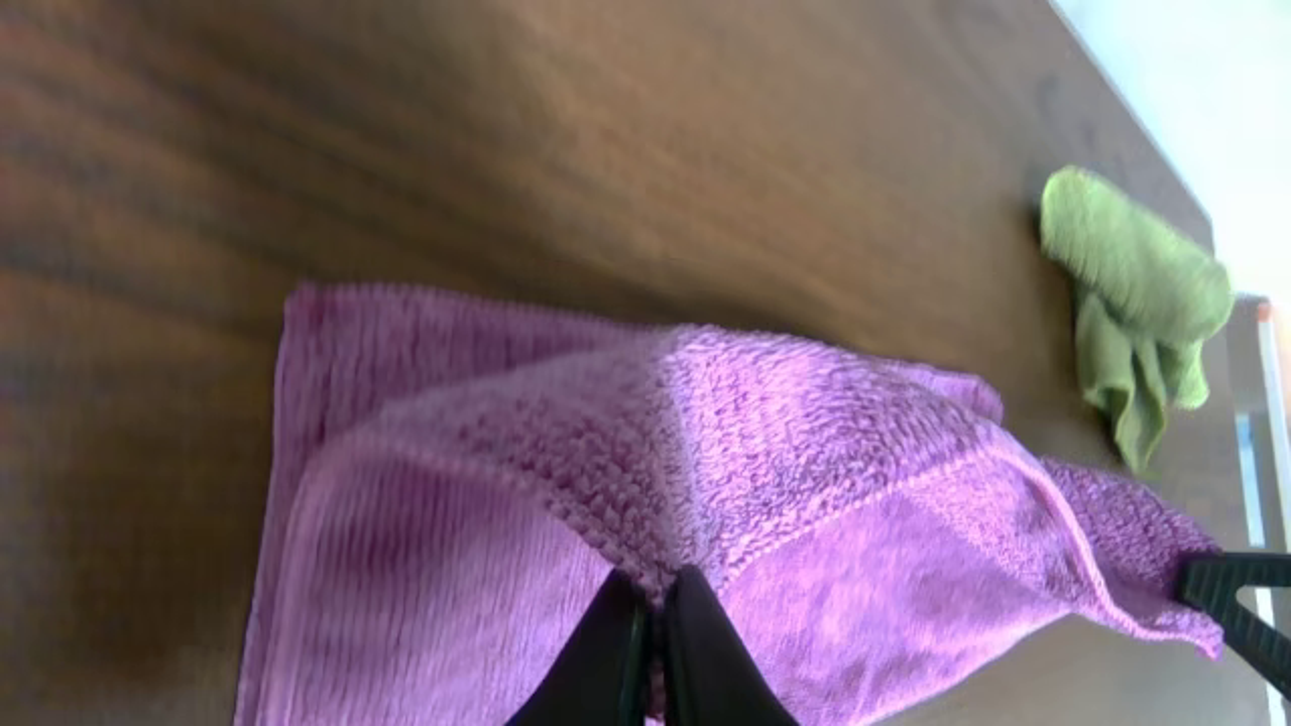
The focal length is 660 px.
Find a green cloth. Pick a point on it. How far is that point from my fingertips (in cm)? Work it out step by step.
Where the fingertips would meet: pixel (643, 596), depth ~ 9.5 cm
Green cloth: pixel (1154, 291), depth ~ 39.7 cm
Forward = object depth - fingertip depth = 39.7 - 9.5 = 30.2 cm
Right of the fingertips ~ 31.0 cm
Down from the fingertips ~ -7.9 cm
Straight-line distance = sqrt(forward**2 + right**2 + down**2) = sqrt(30.2**2 + 31.0**2 + (-7.9)**2) = 44.0 cm
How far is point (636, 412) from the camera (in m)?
0.12
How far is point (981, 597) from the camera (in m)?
0.21
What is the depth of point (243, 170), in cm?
12.1
